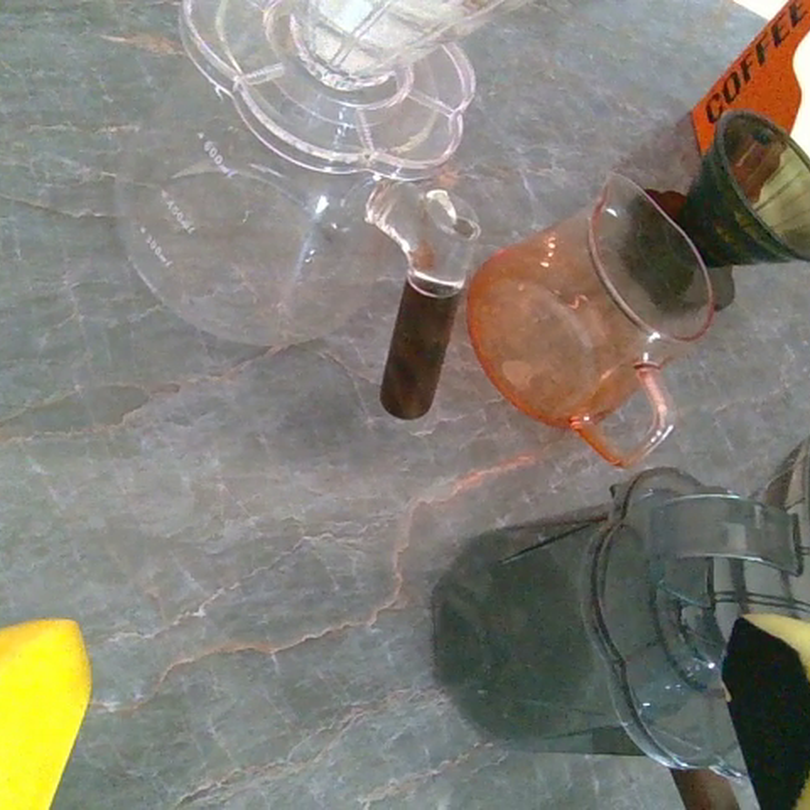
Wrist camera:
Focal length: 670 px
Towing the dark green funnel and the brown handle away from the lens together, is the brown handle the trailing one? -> yes
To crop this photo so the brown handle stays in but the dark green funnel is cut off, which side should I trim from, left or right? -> right
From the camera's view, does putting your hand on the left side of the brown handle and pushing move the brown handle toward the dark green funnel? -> yes
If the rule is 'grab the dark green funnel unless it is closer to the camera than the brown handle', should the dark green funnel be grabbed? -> yes
